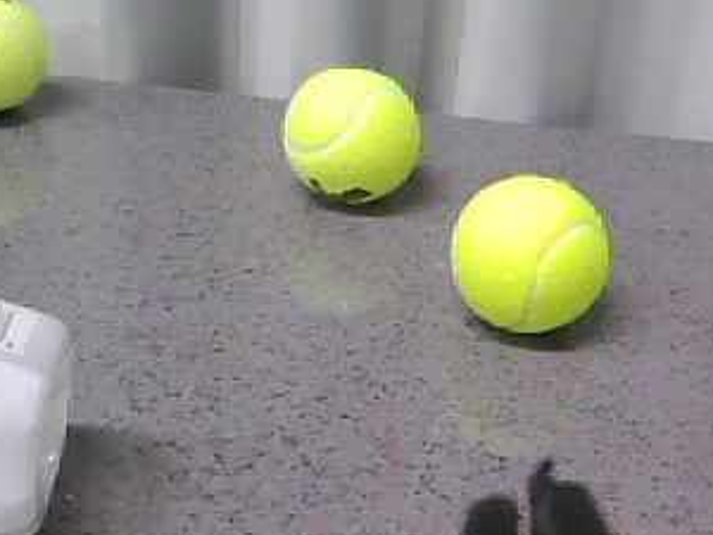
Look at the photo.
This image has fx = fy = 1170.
Estimate the distance between the camera and the spot at pixel 545,67.
(1) 32.6 centimetres (2) 101.4 centimetres (3) 47.6 centimetres (4) 69.5 centimetres
4
Estimate the distance between the camera and the spot at pixel 174,143.
(1) 136.6 centimetres (2) 30.3 centimetres (3) 64.3 centimetres
3
Estimate the distance between the camera and the spot at pixel 707,253.
(1) 27.5 centimetres (2) 57.1 centimetres
2
